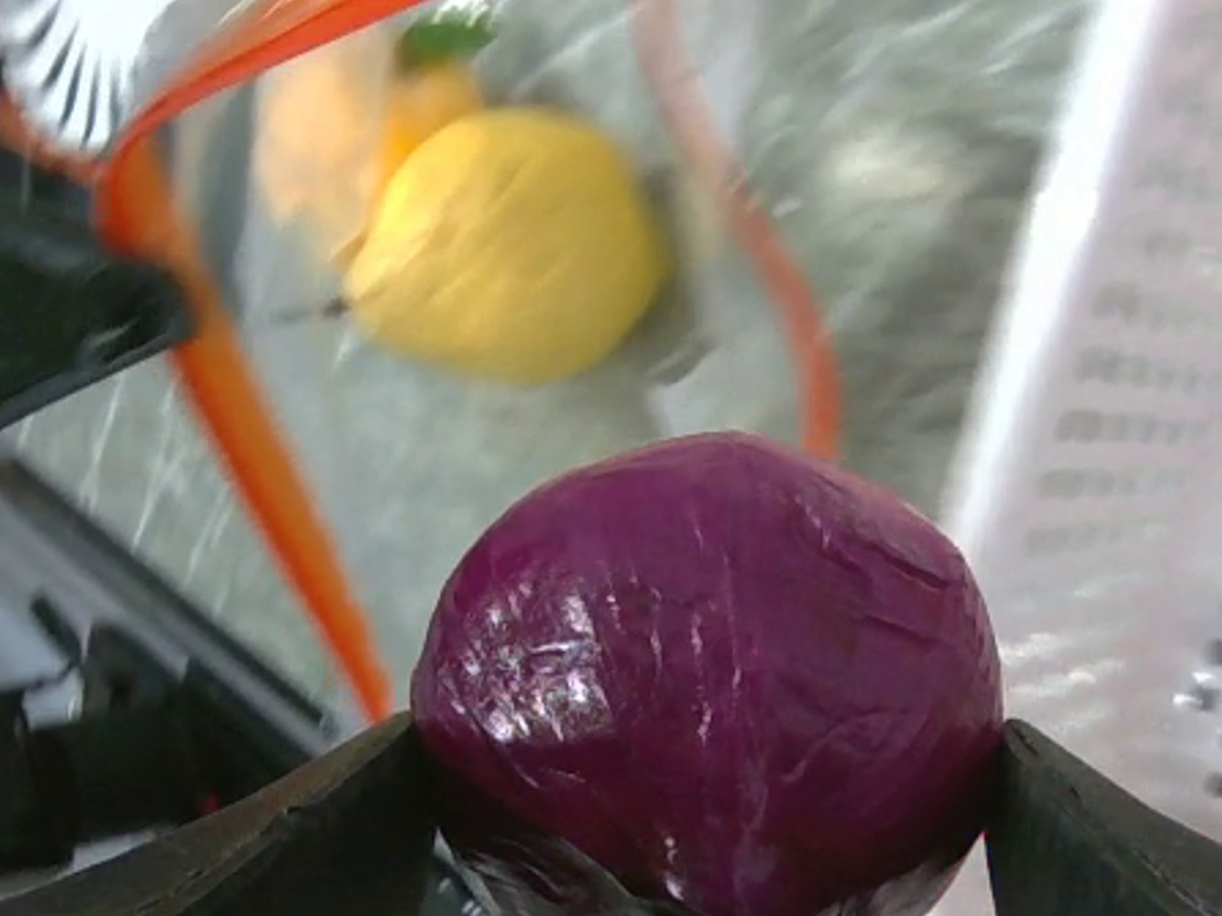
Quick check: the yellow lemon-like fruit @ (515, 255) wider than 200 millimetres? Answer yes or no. no
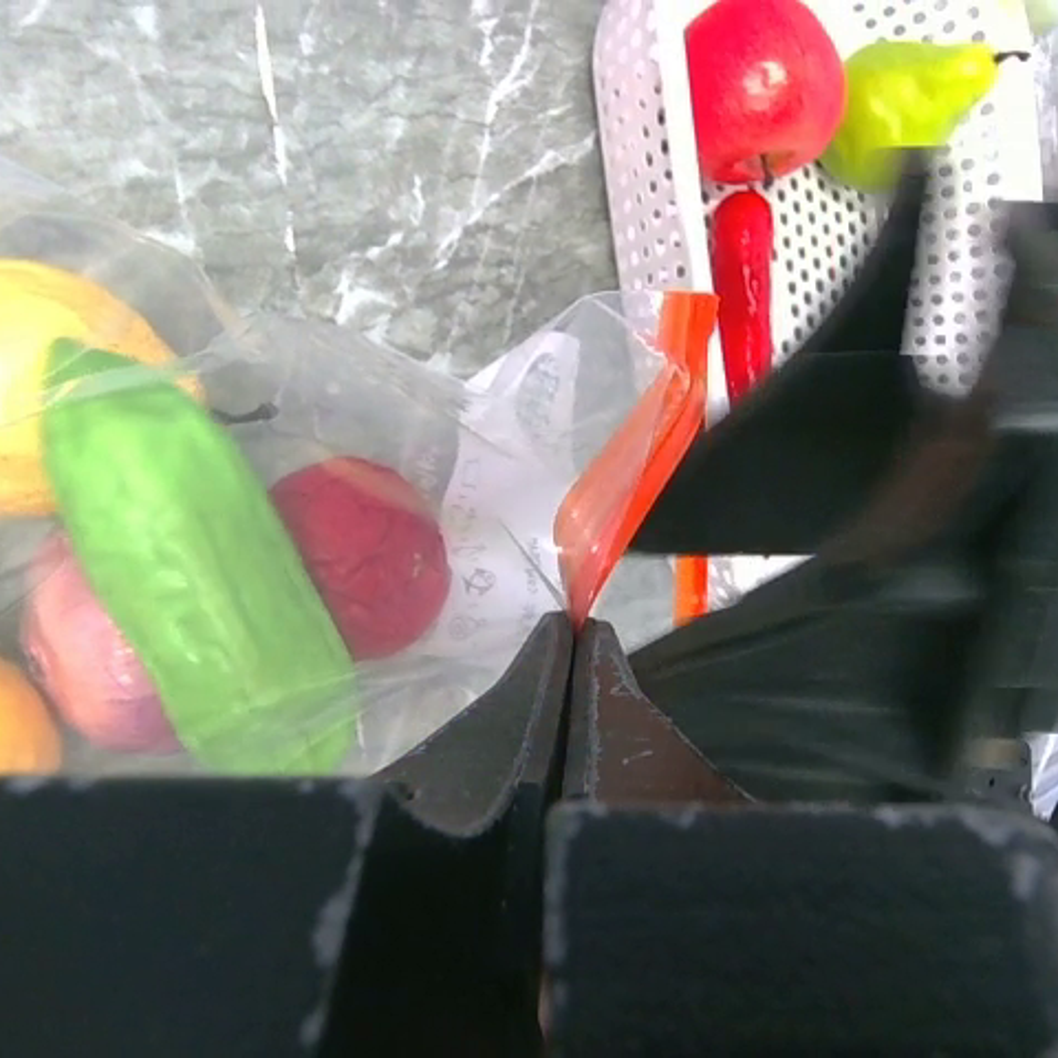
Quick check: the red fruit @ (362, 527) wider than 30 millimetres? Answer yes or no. yes
